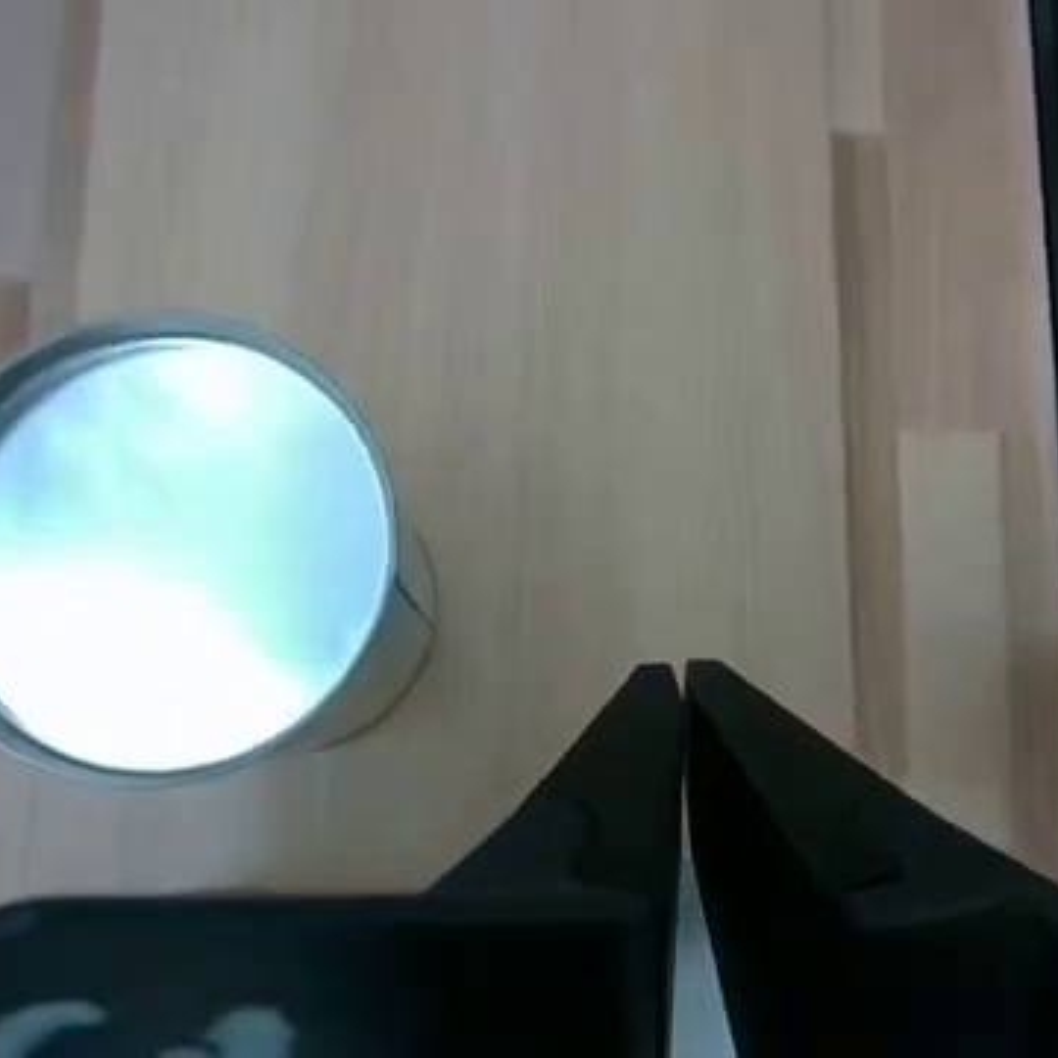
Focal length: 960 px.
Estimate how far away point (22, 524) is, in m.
0.132
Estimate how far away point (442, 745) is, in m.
0.226
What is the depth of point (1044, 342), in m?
0.310
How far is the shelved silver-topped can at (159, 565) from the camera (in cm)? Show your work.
Actual size ~ 6.7 cm
Edge pixels: (93, 328), (219, 775)
Size in the image = sqrt((219 - 93)**2 + (775 - 328)**2) = 464 px
Distance from the camera = focal length * actual size / size in the image = 960 * 6.7 / 464 = 13.9 cm
